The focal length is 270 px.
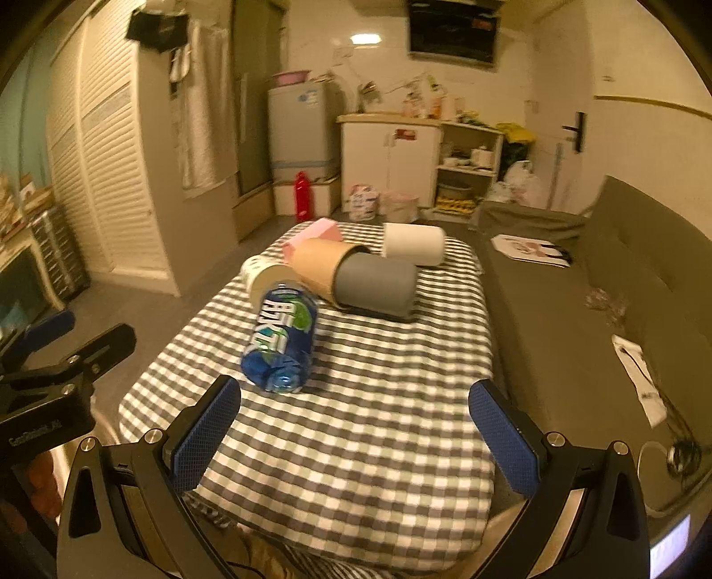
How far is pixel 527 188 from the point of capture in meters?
1.642

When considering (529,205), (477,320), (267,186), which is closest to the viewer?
(477,320)

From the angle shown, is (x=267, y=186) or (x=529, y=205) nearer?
(x=529, y=205)

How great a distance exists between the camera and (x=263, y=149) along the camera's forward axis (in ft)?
5.953

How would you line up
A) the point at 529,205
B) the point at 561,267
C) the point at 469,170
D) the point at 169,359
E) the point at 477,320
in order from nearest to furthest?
the point at 169,359 < the point at 477,320 < the point at 561,267 < the point at 529,205 < the point at 469,170

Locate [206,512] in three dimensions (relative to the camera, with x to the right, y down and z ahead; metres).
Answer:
(-0.123, 0.176, 0.149)

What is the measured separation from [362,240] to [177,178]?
111.9 cm

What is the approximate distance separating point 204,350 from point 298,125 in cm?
195.0

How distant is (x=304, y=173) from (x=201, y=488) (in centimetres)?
205.8

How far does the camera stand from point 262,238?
1.775 metres

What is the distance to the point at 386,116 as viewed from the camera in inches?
65.41

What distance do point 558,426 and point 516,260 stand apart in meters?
0.685

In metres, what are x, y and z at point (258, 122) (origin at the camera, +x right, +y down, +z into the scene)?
(-0.721, -1.313, 1.641)

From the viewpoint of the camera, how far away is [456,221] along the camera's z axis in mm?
2014

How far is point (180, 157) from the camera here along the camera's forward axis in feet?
3.333

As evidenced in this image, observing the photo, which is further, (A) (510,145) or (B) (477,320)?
(A) (510,145)

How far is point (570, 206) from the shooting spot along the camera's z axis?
117.7cm

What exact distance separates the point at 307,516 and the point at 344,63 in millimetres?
2703

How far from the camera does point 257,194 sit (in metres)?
1.863

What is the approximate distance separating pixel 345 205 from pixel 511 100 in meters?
1.764

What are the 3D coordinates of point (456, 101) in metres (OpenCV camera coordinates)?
(0.764, -1.498, 1.580)

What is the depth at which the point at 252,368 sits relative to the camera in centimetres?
23.7

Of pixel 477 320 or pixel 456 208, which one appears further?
pixel 456 208
